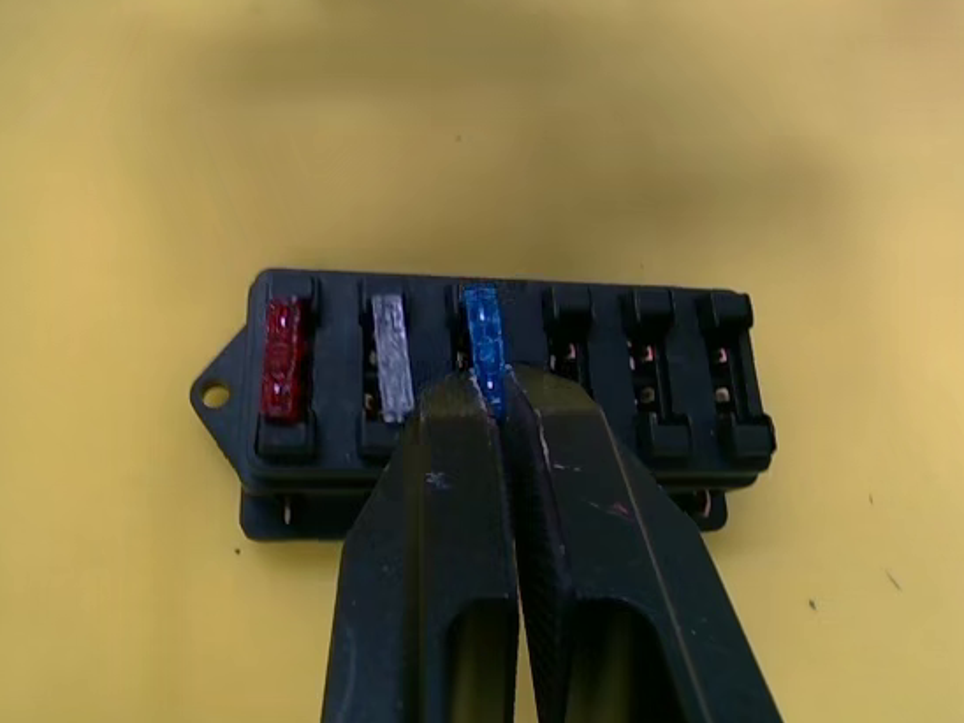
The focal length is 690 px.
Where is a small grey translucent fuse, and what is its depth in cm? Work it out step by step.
Position in the image: (393, 366)
Edge pixels: (386, 294), (399, 422)
Size in the image = √((399 − 386)² + (422 − 294)²) = 129 px
Real size ≈ 2.1 cm
Distance = focal length × real size / size in the image = 690 × 2.1 / 129 = 11.2 cm
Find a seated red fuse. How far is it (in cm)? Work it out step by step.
Position in the image: (284, 350)
Edge pixels: (282, 423), (286, 301)
Size in the image = √((286 − 282)² + (423 − 301)²) = 122 px
Real size ≈ 2.0 cm
Distance = focal length × real size / size in the image = 690 × 2.0 / 122 = 11.3 cm
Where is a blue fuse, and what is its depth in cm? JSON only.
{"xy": [479, 298], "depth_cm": 11.1}
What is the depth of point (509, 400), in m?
0.087
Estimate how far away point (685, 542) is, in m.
0.064
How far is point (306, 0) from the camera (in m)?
0.153
